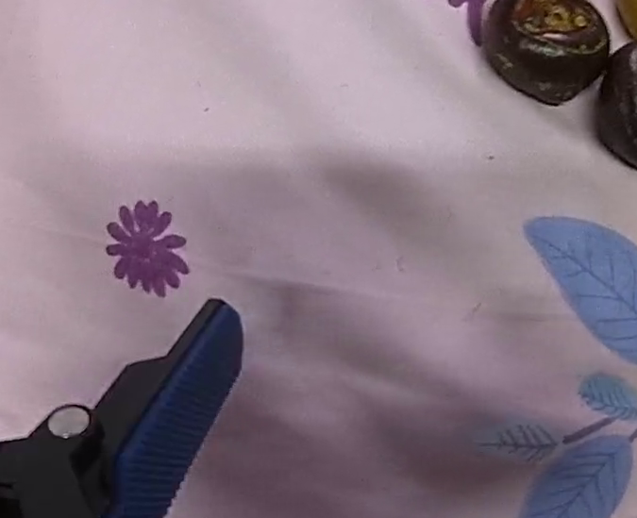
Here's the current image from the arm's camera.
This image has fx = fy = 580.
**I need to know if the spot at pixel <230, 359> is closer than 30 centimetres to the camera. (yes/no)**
yes

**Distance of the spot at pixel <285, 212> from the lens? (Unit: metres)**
Looking through the camera, the spot at pixel <285, 212> is about 0.171 metres away.

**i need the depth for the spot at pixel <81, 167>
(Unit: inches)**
The distance from the camera to the spot at pixel <81, 167> is 6.7 inches.

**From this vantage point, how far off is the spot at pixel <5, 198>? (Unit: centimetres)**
In this image, the depth of the spot at pixel <5, 198> is roughly 16.9 centimetres.

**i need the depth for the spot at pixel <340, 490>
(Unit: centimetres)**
The camera sees the spot at pixel <340, 490> at a depth of 16.0 centimetres.

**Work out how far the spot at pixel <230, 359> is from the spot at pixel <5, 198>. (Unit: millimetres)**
The 3D distance between the spot at pixel <230, 359> and the spot at pixel <5, 198> comes to 102 millimetres.

